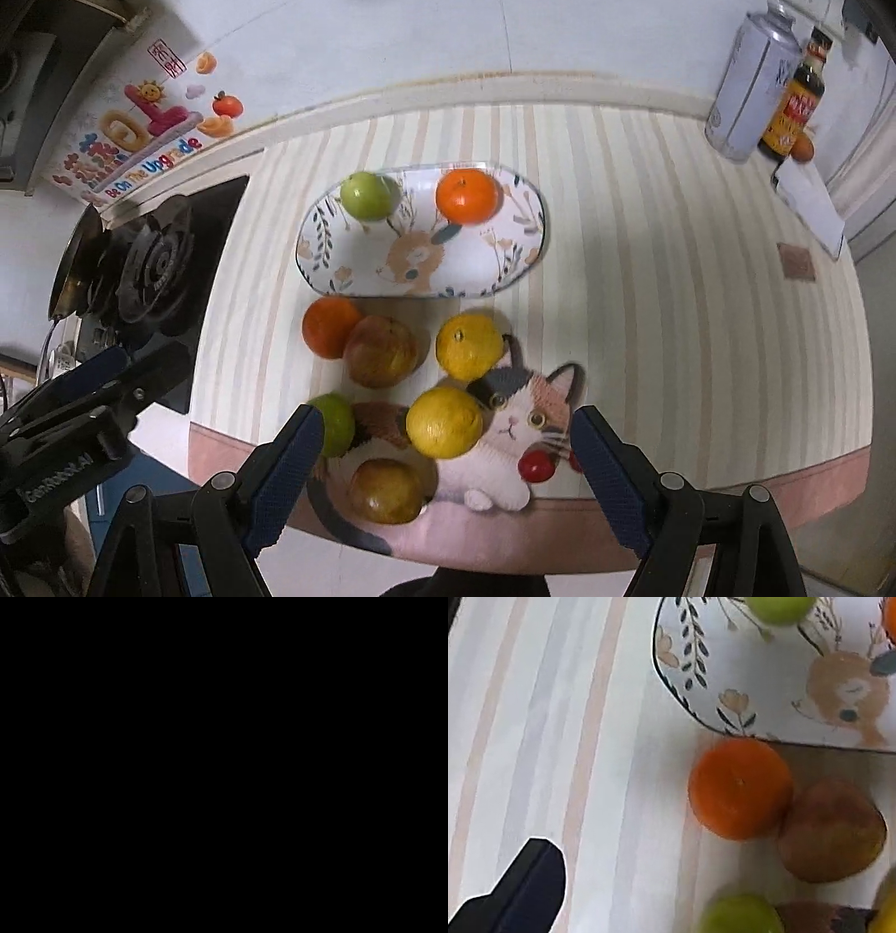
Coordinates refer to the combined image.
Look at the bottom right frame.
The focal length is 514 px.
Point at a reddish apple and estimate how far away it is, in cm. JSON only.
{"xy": [831, 830], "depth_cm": 27.6}
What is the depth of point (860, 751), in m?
0.329
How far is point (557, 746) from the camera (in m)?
0.352
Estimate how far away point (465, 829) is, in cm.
32.5
